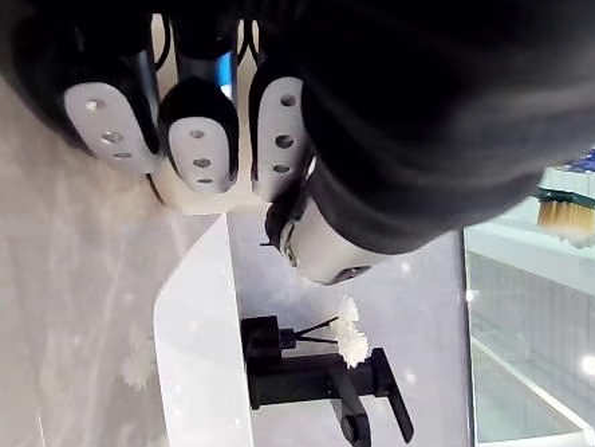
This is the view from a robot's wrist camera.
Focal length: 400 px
From the camera's point of view, which is nearer: pixel (44, 98) or pixel (105, 210)?

pixel (44, 98)

From the camera's point of view, which is nearer: pixel (467, 348) or pixel (90, 269)?

pixel (90, 269)

From the camera's point of view, which is nearer: pixel (517, 70) or pixel (6, 138)?

pixel (517, 70)

depth of pixel (63, 321)
Report lengths in centimetres. A rough figure will do. Number only.

9

If you measured straight from pixel (63, 321) to pixel (105, 210) with a ruler, what would you get, in centimetres? A rough figure will do. Number only.

4

